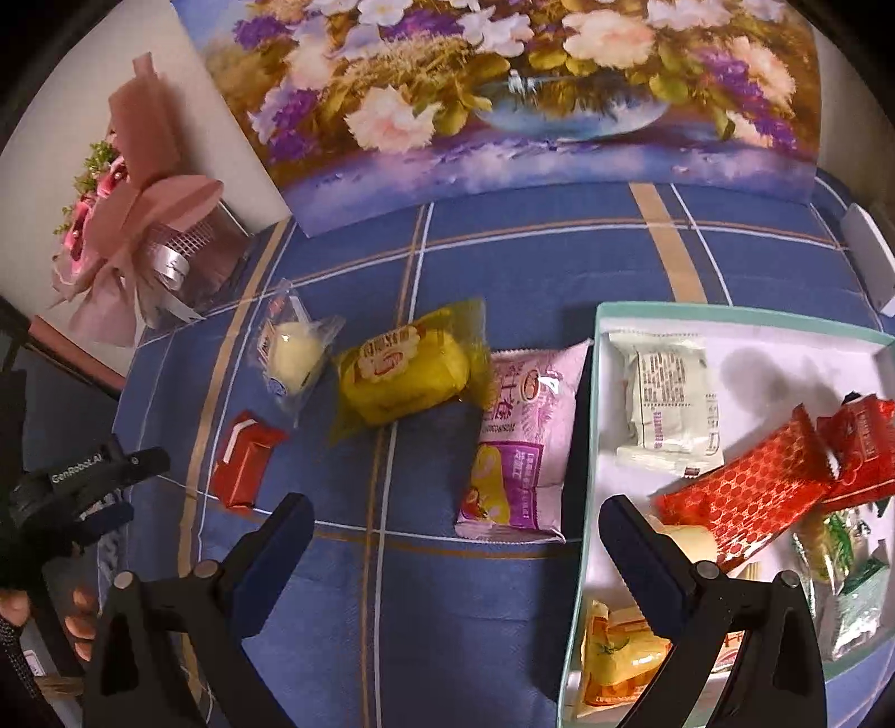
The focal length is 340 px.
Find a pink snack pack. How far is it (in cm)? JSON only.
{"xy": [514, 496], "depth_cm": 14.5}
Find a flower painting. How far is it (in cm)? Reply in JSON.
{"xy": [368, 107], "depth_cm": 21.8}
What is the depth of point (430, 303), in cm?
25.3
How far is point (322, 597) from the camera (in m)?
0.190
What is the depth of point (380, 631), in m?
0.171
